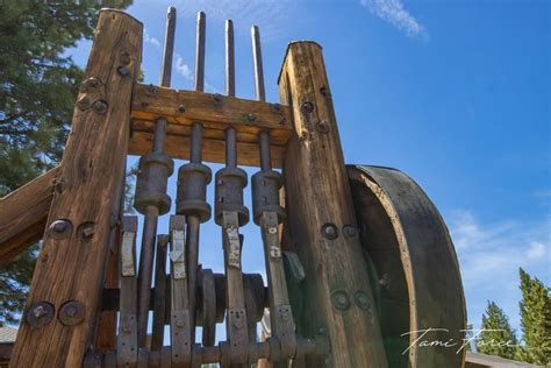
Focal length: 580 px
i need the depth for the wooden plank at pixel <209, 122>
Around 4.05 metres
In this picture, how far from the camera is the vertical metal rod at pixel <152, 210>?
Around 3.67 metres
How far off is the wooden plank at pixel <209, 122> from the surface at <47, 308>?
Around 1.65 metres
Find the depth of the rusty metal cylinder at pixel <154, 182>.
Around 3.73 metres
Camera-to-surface at <101, 147> range?
Around 3.55 metres
How long would a straight line from the rusty metal cylinder at pixel <154, 182> to the vertical metal rod at pixel <152, 210> be?
Around 0.18 metres
At what distance from the camera does the surface at <79, 259> appear?
Around 3.20 metres
Compute the depth of the surface at <47, 308> in camera coordinates.
Around 3.05 metres
